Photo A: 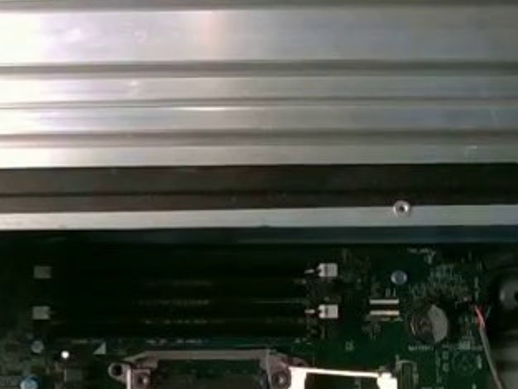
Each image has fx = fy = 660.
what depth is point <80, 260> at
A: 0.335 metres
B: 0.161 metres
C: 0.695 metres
A: 0.335 metres
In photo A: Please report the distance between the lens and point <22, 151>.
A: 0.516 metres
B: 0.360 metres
B: 0.360 metres
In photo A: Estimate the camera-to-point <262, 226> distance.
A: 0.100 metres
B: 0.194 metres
B: 0.194 metres
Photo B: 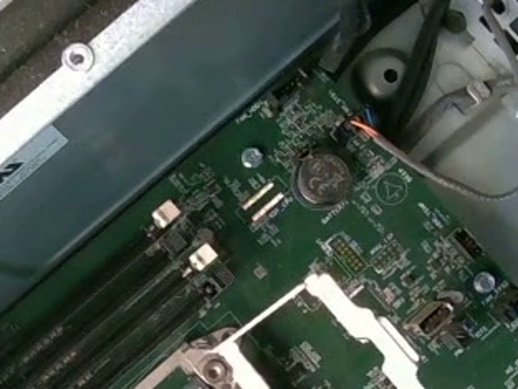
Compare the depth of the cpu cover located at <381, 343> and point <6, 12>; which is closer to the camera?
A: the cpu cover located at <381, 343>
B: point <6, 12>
B: point <6, 12>
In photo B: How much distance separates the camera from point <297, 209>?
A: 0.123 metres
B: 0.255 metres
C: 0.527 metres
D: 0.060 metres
B: 0.255 metres
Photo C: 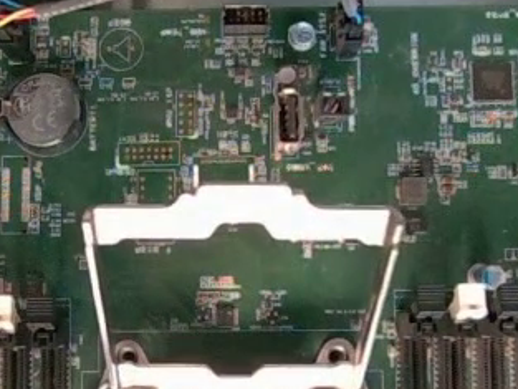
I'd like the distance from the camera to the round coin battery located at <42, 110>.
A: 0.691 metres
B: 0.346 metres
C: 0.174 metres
C: 0.174 metres
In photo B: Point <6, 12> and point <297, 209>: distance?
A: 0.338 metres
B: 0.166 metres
B: 0.166 metres
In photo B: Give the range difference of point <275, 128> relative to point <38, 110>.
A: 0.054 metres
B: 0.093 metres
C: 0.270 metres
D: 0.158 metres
D: 0.158 metres
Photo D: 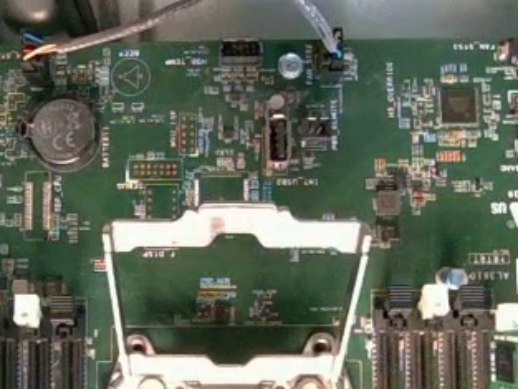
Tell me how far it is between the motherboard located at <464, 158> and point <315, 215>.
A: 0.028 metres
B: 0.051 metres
B: 0.051 metres
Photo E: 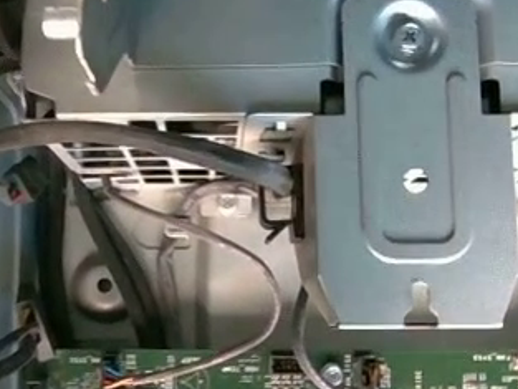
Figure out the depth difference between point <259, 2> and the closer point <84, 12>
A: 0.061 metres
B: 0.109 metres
A: 0.061 metres
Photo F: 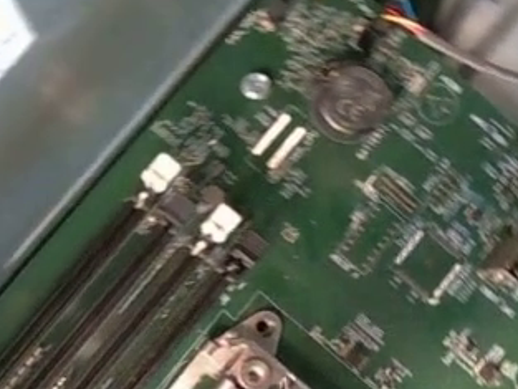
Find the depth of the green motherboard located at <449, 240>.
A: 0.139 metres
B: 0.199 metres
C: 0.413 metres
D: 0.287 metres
B: 0.199 metres
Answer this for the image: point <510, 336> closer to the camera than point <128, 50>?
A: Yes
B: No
B: No
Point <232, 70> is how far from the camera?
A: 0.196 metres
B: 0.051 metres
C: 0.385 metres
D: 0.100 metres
A: 0.196 metres
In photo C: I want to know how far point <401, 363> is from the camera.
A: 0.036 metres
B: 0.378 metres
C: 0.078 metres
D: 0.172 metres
D: 0.172 metres
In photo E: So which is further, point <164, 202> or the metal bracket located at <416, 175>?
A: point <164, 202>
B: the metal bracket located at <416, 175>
A: point <164, 202>
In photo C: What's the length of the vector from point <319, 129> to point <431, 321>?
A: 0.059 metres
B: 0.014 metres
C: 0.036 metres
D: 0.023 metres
A: 0.059 metres
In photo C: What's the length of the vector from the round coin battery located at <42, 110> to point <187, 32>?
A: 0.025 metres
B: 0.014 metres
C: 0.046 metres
C: 0.046 metres
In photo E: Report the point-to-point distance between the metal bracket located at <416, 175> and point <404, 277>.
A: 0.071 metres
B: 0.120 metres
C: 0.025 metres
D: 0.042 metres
C: 0.025 metres
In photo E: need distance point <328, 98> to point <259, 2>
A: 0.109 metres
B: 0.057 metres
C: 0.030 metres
C: 0.030 metres
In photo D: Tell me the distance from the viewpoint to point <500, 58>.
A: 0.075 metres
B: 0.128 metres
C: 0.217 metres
C: 0.217 metres
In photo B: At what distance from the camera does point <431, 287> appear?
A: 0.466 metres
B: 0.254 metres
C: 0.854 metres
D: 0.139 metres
B: 0.254 metres
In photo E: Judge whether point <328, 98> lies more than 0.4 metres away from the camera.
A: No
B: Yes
A: No
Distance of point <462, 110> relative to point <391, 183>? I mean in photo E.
0.025 metres.
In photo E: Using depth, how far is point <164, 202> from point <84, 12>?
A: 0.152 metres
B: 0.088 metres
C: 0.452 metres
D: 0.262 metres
A: 0.152 metres
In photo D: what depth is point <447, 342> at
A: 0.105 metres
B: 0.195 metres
B: 0.195 metres
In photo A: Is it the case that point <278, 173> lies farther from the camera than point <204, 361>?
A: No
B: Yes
A: No
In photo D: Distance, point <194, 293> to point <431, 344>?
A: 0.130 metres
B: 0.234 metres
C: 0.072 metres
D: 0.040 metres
C: 0.072 metres
